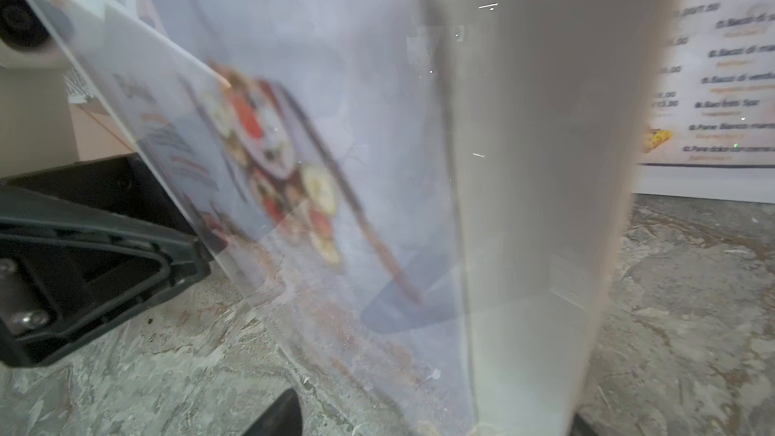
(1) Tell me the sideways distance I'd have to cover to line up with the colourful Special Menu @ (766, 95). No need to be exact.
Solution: Right: 18 cm
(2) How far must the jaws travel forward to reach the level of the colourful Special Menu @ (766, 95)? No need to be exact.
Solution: 11 cm
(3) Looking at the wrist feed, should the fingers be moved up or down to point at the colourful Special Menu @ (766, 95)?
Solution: Up
